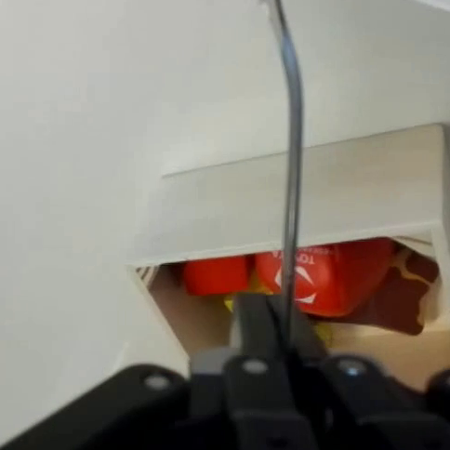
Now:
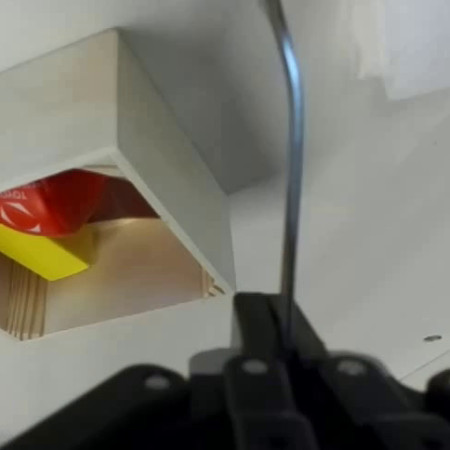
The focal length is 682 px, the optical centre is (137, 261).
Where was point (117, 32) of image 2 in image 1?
[442, 127]
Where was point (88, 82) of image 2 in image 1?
[409, 164]
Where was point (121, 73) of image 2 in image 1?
[444, 163]
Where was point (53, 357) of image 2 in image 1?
out of view
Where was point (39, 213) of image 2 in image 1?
[321, 282]
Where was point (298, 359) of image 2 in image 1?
on the gripper
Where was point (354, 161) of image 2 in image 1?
out of view
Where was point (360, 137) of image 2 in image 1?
out of view
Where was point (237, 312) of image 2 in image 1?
on the gripper
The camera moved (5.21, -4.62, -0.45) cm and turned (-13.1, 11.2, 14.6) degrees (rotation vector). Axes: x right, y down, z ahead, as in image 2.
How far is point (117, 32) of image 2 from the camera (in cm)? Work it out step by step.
Match in image 1: (442, 127)
Lens distortion: small
With the camera's turn undone = (442, 127) rotated by (13.1, -11.2, -14.6) degrees = (249, -90)
Shift in x = 249 − 117 = 132 px
Pixels from centre = 249 − 137 = 112 px
Depth = (focal length × move right − pixels from centre × move ahead) / shift = (682 × 5.21 − 112 × (-0.45)) / 132 = (3553.22 − (-50.4)) / 132 = 3603.62 / 132 = 27.3 cm
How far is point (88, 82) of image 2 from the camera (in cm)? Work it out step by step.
Match in image 1: (409, 164)
Lens distortion: small
With the camera's turn undone = (409, 164) rotated by (13.1, -11.2, -14.6) degrees = (225, -44)
Shift in x = 225 − 88 = 137 px
Pixels from centre = 225 − 137 = 88 px
Depth = (focal length × move right − pixels from centre × move ahead) / shift = (682 × 5.21 − 88 × (-0.45)) / 137 = (3553.22 − (-39.6)) / 137 = 3592.82 / 137 = 26.2 cm
